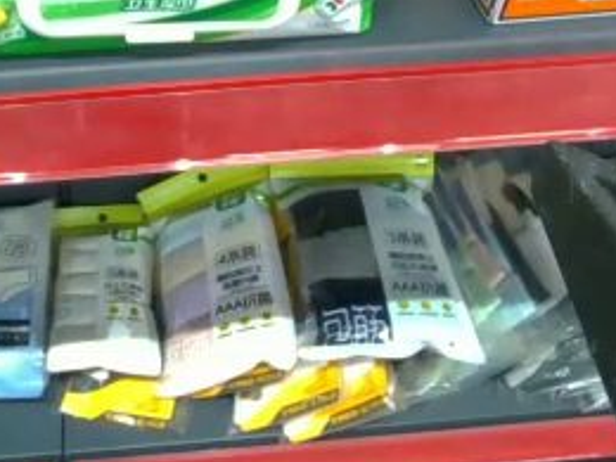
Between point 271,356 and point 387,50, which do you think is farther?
point 271,356

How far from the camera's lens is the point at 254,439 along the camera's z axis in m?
0.685

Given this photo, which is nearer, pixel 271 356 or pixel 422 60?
pixel 422 60

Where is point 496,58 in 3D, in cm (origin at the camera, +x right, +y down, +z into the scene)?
(8.3, -7.9, 37.0)

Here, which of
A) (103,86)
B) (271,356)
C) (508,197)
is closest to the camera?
(103,86)

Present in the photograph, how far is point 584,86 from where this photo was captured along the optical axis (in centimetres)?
38.6

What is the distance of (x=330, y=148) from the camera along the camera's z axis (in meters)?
0.357

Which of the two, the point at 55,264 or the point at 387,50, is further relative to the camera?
the point at 55,264

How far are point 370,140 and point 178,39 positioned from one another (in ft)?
0.328

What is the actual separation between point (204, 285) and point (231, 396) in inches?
3.95

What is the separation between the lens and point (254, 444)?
2.251 ft

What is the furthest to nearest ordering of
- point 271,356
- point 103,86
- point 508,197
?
point 508,197 → point 271,356 → point 103,86

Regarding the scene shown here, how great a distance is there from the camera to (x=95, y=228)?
74.6cm

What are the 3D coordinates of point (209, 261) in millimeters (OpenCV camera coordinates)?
(-92, 29, 711)

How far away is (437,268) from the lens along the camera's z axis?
71.4 centimetres

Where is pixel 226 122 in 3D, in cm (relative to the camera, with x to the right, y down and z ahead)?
(-3.6, -4.7, 33.7)

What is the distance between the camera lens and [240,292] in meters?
0.683

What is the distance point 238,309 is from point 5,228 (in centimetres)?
24.3

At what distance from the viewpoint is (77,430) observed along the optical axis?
664mm

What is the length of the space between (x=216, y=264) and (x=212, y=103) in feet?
1.270

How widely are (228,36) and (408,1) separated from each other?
0.319ft

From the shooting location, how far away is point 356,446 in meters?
0.707

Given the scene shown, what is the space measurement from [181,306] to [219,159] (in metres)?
0.377
